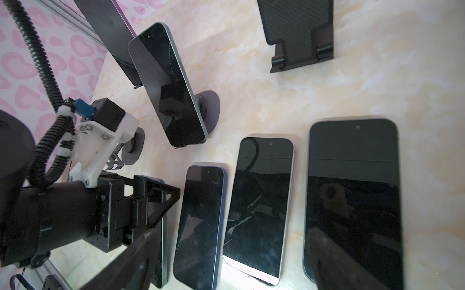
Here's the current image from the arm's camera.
how to center the jaws on the blue-edged phone located at (196,266)? left or right, up or down, how much
=> 4.4 centimetres to the left; 13.9 centimetres down
Determine how far the end effector tips are from the black folding phone stand located at (298,21).
=> 19.9 centimetres
Does reaching the round-based stand located at (207,98) mean moving the hand left or right?
=> Left
Please estimate how far the blue-edged phone located at (196,266) lies ahead of the gripper tips along its pointing axis.
=> 6.1 centimetres
Depth reading at the round-based stand located at (207,98)?
=> 28.4 centimetres
